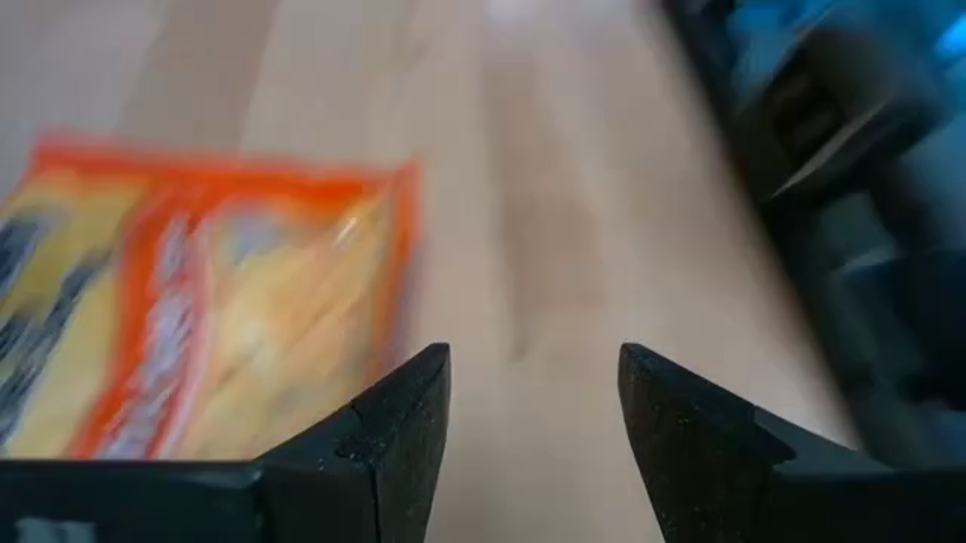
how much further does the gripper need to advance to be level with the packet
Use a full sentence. For the fingertips to be even with the packet, the arm must advance 4.6 centimetres.
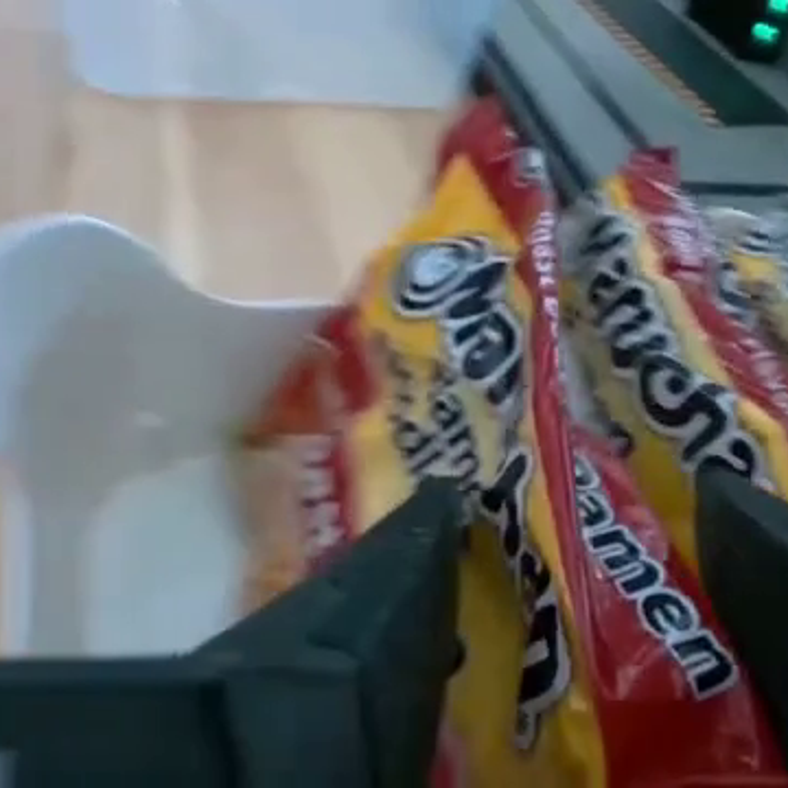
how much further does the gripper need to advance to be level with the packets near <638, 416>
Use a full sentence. For the fingertips to be even with the packets near <638, 416>, the arm must advance 1.4 centimetres.
